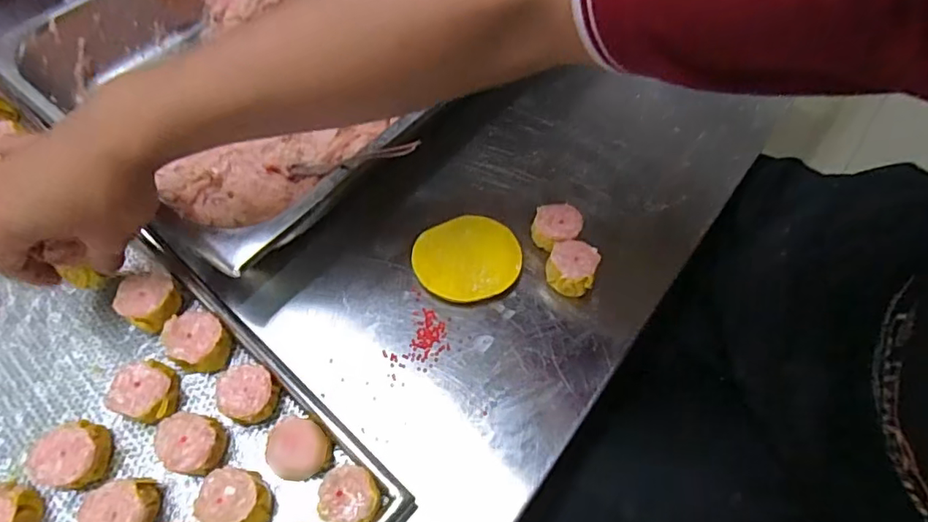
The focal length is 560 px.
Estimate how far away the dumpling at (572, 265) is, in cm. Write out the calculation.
Opposite edges: (572, 239), (572, 297)
Real size ≈ 4.6 cm
Size in the image = 297 - 239 = 58 px
Depth = focal length × real size / size in the image = 560 × 4.6 / 58 = 44.4 cm
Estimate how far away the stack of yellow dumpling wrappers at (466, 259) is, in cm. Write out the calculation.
Opposite edges: (410, 258), (523, 258)
Real size ≈ 9.1 cm
Size in the image = 523 - 410 = 113 px
Depth = focal length × real size / size in the image = 560 × 9.1 / 113 = 45.1 cm
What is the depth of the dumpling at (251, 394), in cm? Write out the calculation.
Opposite edges: (215, 393), (279, 393)
Real size ≈ 4.3 cm
Size in the image = 279 - 215 = 64 px
Depth = focal length × real size / size in the image = 560 × 4.3 / 64 = 37.6 cm
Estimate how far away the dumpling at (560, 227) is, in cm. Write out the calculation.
Opposite edges: (530, 227), (583, 227)
Real size ≈ 4.3 cm
Size in the image = 583 - 530 = 53 px
Depth = focal length × real size / size in the image = 560 × 4.3 / 53 = 45.4 cm
